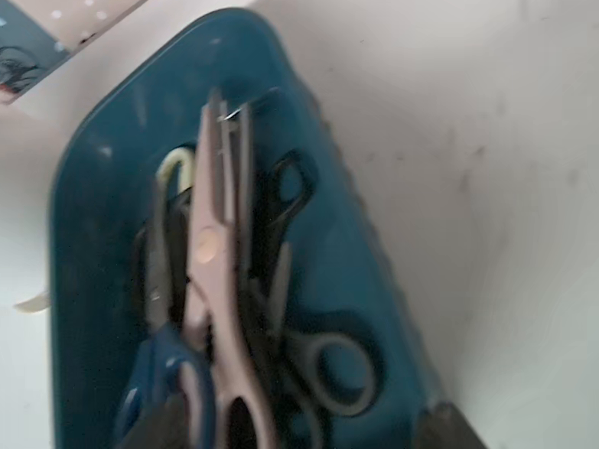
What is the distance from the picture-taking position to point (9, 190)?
289mm

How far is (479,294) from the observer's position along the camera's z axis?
0.223 metres

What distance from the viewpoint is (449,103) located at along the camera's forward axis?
0.820 feet

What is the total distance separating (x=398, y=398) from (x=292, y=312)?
0.063 meters

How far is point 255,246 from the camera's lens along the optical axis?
27.7 cm

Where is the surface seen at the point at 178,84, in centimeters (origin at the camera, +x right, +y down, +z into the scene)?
(-7.3, -7.9, 30.0)

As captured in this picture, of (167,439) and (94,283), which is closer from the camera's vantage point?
(167,439)

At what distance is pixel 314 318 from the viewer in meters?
0.255

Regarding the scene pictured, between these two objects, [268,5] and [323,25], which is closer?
[323,25]

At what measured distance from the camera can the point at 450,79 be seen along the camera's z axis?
253 mm

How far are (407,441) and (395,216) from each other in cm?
8.8

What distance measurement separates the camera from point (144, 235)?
0.321 m

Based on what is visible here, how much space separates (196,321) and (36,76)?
38.3cm

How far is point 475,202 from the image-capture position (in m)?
0.232

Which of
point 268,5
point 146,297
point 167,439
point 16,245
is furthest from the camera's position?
point 268,5

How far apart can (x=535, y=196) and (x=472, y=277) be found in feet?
0.137

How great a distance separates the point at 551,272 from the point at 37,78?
1.631ft

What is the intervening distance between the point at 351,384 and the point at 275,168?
0.110 metres

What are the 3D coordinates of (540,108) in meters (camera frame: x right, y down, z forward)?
(0.108, -0.049, 0.228)

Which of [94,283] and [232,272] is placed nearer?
[232,272]

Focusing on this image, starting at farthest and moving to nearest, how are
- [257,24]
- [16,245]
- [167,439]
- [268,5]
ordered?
1. [268,5]
2. [16,245]
3. [257,24]
4. [167,439]

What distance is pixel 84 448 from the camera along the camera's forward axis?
0.788ft

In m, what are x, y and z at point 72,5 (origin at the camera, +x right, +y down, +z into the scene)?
(-0.212, -0.190, 0.451)
